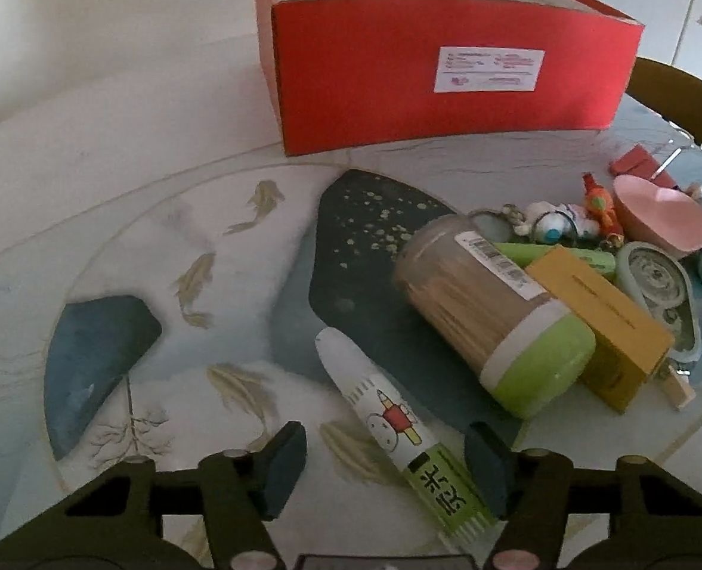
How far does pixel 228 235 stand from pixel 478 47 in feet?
0.61

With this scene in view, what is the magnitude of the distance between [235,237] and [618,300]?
0.612ft

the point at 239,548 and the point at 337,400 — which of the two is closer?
the point at 239,548

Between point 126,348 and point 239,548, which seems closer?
point 239,548

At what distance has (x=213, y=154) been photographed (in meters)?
0.29

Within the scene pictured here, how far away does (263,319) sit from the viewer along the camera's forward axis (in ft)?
0.64

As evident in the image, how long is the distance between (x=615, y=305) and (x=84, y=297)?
0.830 ft

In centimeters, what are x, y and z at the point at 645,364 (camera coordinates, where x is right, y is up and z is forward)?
(10.9, -2.8, 13.8)

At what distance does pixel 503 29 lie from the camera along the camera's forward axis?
230 millimetres

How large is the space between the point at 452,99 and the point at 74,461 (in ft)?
0.95

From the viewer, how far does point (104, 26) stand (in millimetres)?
813

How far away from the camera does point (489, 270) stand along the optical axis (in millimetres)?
153

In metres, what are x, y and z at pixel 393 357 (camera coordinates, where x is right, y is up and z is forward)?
(0.017, -0.029, 0.180)

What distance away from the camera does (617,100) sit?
29.2 cm

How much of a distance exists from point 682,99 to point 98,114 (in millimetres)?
652

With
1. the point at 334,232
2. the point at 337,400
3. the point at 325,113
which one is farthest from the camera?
the point at 325,113

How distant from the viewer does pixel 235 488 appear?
0.08m

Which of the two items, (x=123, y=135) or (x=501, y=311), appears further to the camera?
(x=123, y=135)

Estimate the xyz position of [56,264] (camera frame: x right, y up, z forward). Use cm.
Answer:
(-17.8, 1.6, 22.7)

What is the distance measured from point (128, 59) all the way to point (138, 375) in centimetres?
105.2

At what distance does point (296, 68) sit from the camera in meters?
0.23

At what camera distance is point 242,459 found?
9.5cm

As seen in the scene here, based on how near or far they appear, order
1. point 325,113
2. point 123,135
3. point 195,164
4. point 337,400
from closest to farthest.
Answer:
point 337,400, point 325,113, point 195,164, point 123,135
